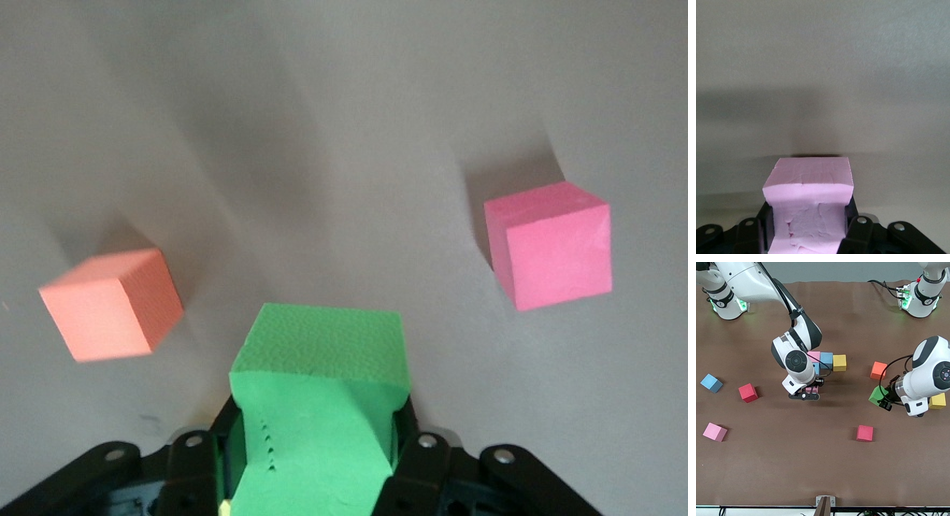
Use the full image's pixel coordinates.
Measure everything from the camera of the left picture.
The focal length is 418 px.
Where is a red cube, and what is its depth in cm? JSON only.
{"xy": [552, 256], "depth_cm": 25.2}
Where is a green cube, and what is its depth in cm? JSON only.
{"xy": [318, 356], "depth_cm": 13.9}
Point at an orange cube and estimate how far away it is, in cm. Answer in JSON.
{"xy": [112, 303], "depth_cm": 28.7}
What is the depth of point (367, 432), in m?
0.14
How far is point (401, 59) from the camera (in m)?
0.27
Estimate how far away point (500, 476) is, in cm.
9.9
